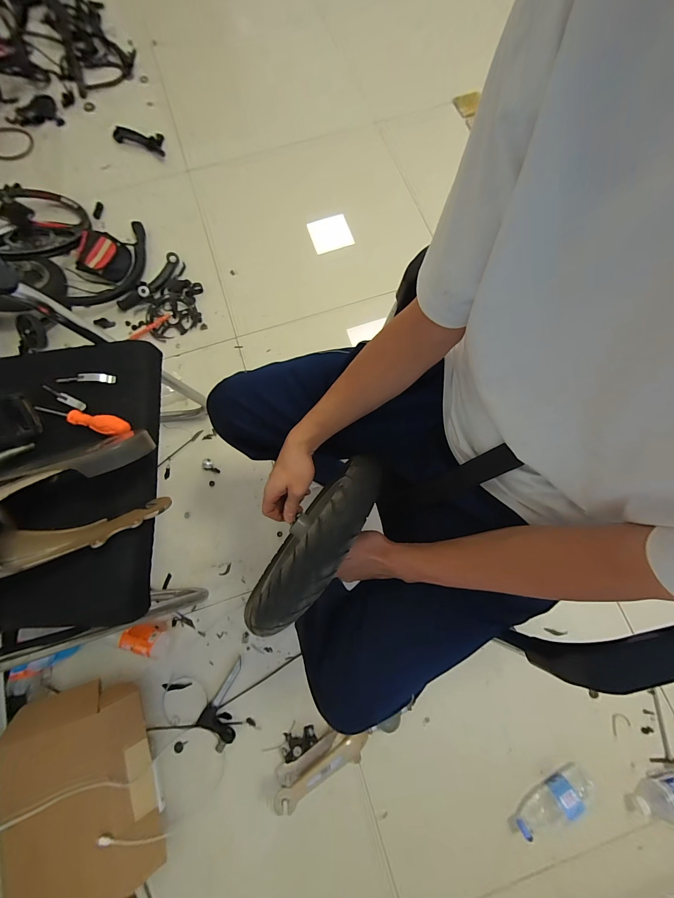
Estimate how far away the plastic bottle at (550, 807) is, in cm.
76.9
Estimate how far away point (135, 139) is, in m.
1.278
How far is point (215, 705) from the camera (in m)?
0.821
